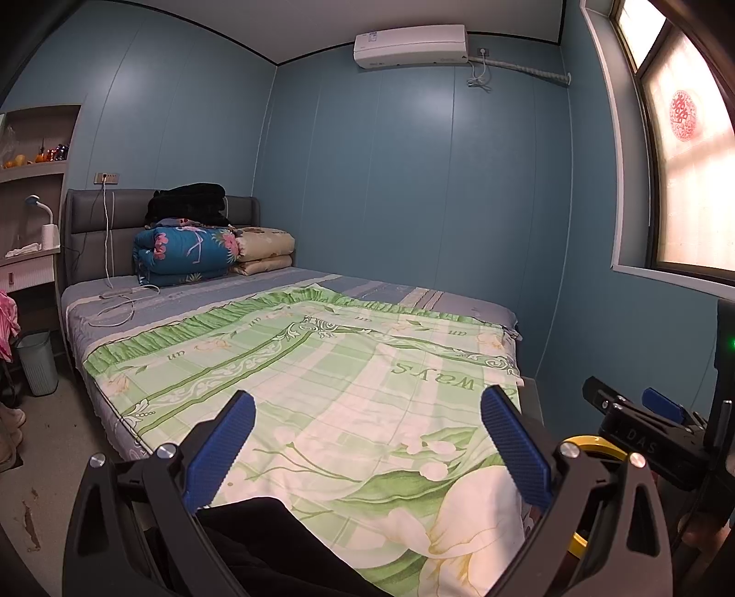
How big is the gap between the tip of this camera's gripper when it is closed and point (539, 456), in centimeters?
8.3

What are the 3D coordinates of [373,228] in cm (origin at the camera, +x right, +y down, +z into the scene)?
(4.5, -62.6, 206.3)

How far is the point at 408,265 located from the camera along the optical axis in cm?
200.9

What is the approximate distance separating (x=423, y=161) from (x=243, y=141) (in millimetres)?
1769

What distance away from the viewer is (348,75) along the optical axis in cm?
184.4

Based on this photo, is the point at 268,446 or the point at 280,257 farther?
the point at 280,257

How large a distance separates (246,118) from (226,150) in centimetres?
43.2

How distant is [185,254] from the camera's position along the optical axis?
4.375ft

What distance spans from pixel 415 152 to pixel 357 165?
47.8 cm

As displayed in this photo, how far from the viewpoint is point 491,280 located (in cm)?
177.5

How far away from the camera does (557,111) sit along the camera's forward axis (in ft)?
4.135

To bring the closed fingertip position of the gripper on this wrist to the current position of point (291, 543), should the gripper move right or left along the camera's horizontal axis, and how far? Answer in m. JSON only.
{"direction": "left", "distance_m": 0.085}

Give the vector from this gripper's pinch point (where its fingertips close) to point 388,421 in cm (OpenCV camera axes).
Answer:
(4.1, 18.2, 40.2)

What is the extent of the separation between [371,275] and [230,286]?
1.057m

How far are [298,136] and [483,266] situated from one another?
197.1 centimetres

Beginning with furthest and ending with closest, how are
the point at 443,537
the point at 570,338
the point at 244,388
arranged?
1. the point at 570,338
2. the point at 244,388
3. the point at 443,537

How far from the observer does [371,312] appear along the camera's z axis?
1186mm

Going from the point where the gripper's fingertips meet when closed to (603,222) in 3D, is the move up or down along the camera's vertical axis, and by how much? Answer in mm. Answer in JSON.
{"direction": "up", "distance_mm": 443}

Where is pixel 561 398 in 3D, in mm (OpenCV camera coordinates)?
(950, 422, 1100)

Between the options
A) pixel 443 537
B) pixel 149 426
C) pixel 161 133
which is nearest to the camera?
pixel 443 537

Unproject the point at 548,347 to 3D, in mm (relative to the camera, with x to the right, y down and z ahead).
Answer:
(1204, 234, 1593)

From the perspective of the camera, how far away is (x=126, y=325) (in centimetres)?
77.8

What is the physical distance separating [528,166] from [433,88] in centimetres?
92.6

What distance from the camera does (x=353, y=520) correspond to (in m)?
0.294

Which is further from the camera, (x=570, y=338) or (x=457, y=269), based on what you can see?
(x=457, y=269)

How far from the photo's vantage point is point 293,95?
211.2 cm

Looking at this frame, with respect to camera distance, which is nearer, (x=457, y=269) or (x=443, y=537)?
(x=443, y=537)
